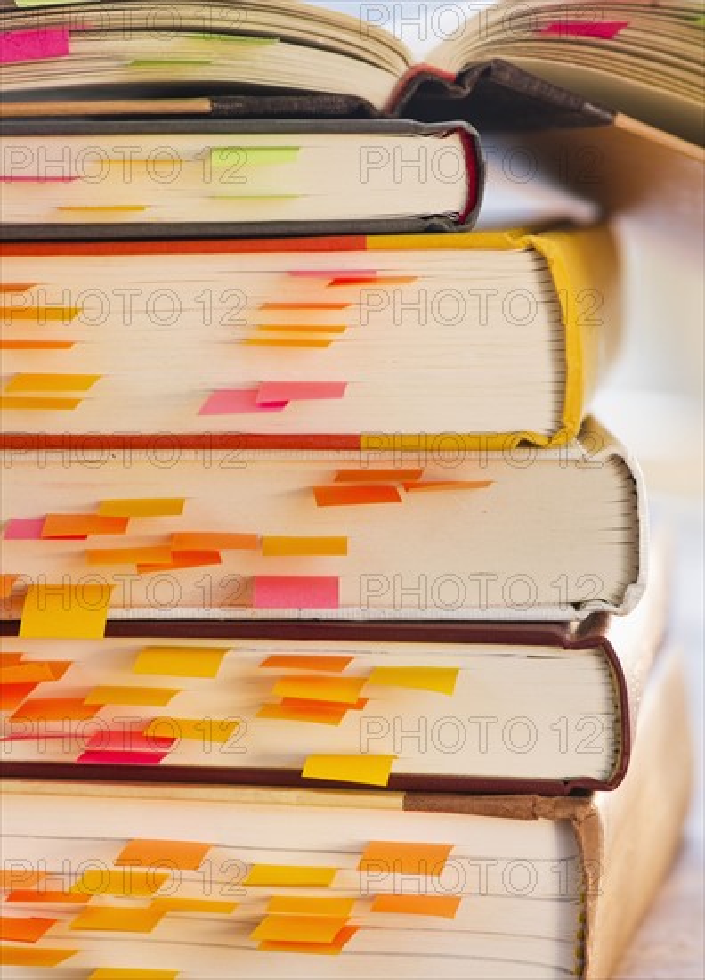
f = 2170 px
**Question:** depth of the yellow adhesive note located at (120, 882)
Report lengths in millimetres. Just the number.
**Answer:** 375

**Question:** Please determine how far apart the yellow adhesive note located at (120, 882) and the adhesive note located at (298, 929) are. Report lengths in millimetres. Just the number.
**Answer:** 32

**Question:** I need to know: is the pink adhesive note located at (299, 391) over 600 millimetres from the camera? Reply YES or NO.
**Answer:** NO

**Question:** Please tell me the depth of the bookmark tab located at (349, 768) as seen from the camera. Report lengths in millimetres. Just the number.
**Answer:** 366

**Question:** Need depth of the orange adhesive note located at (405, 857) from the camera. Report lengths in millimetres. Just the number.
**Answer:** 366

